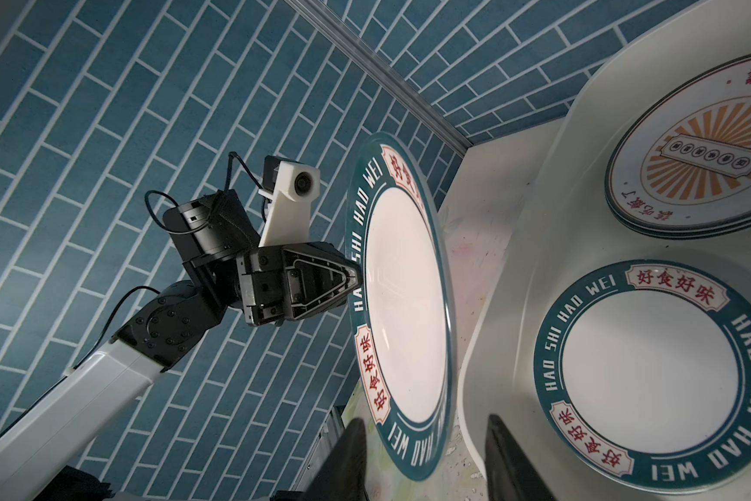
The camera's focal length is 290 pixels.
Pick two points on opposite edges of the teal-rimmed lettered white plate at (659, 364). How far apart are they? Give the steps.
True size ≈ 17.3 cm
Edges: (607, 476), (708, 274)
Apparent size = sqrt((708 - 607)^2 + (476 - 274)^2) = 226 px
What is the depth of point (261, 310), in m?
0.249
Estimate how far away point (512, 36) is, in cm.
45.9
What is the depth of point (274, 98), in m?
0.604
